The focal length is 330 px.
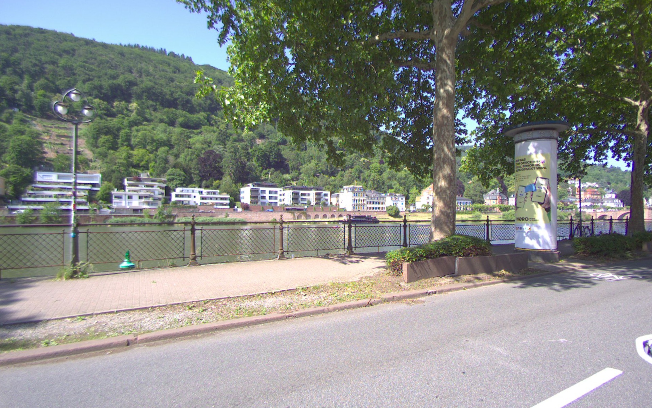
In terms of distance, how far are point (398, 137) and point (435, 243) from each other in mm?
9762

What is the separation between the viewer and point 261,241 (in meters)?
9.85

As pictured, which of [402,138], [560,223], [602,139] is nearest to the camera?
[402,138]

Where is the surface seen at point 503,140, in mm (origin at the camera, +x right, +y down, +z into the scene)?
(9679, -3480, 18539)

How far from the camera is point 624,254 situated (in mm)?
12012

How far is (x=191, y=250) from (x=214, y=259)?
27.7 inches

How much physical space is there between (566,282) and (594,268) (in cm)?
279

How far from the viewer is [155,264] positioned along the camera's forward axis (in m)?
8.58

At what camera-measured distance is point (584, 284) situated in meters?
7.21

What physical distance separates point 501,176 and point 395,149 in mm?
7247

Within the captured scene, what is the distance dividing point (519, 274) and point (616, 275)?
2126mm

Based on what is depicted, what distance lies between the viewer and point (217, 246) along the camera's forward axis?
30.1ft

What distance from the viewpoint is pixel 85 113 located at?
7318 millimetres

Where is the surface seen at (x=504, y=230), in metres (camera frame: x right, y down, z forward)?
(8.35, 1.08, 15.91)

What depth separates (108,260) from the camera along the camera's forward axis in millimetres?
7769

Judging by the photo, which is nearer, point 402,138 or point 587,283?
point 587,283

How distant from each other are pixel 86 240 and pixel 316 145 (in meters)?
6.30

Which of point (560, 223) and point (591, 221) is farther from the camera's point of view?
point (591, 221)

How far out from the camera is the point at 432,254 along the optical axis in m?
7.55

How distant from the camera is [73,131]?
7303 millimetres

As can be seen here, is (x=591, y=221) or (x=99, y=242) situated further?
(x=591, y=221)

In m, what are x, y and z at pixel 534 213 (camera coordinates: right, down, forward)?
(6.63, 0.21, 10.76)

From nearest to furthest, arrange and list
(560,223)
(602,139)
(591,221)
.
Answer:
1. (560,223)
2. (591,221)
3. (602,139)
